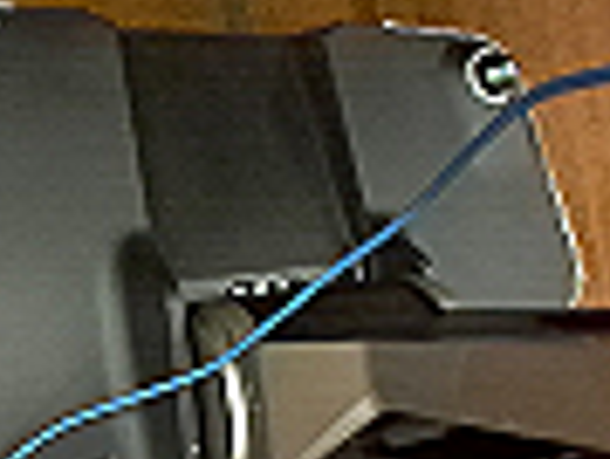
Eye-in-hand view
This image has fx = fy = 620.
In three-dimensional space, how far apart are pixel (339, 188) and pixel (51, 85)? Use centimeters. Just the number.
25.4
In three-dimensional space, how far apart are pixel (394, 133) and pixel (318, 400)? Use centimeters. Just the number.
31.7
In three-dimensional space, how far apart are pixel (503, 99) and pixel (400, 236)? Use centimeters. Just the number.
20.2
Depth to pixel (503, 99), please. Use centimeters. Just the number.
63.6
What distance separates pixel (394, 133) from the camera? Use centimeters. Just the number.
56.8
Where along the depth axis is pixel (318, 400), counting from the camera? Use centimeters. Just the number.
30.9
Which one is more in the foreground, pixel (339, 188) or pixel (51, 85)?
pixel (51, 85)
